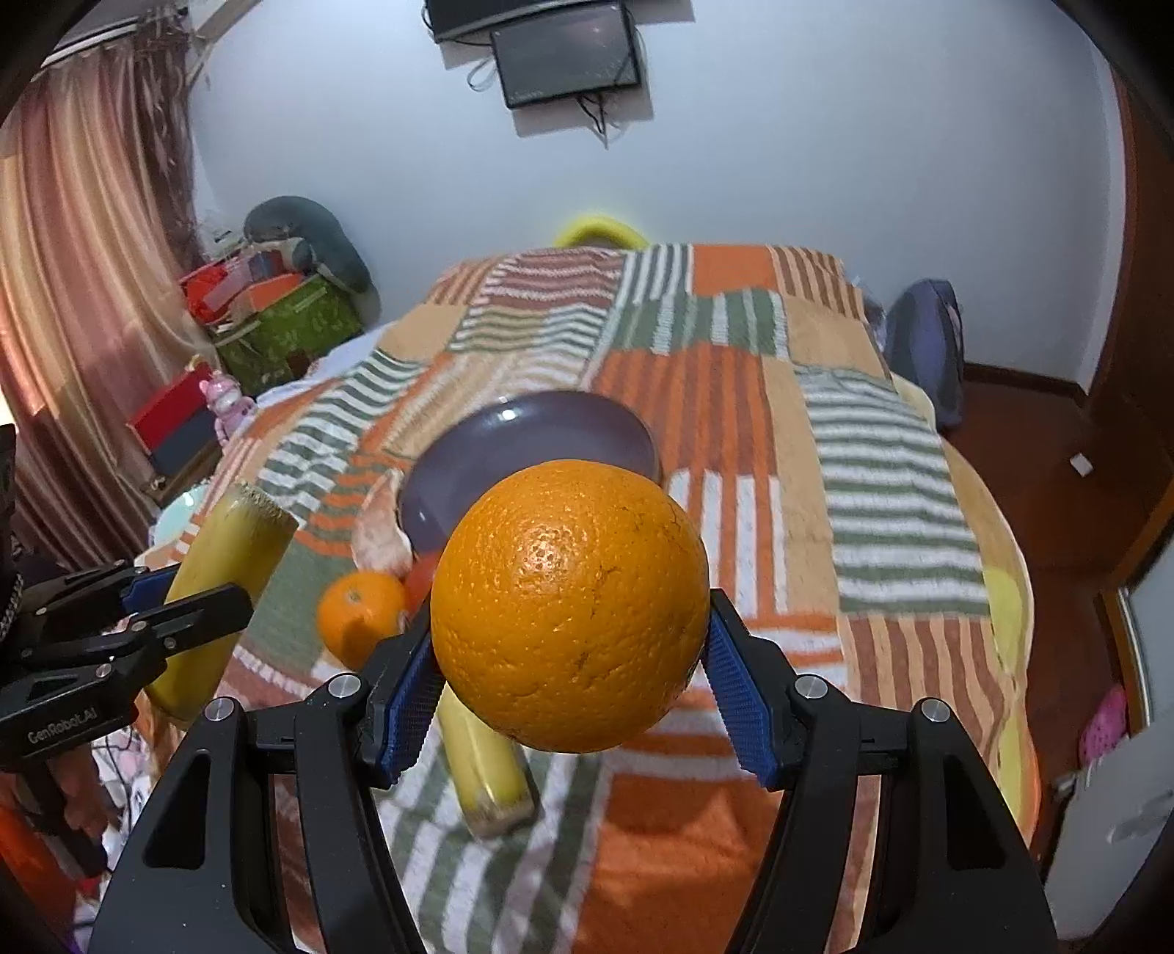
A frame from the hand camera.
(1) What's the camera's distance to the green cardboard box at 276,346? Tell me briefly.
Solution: 126.6 centimeters or so.
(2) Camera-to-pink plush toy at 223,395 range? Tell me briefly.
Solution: That's 81.8 centimeters.
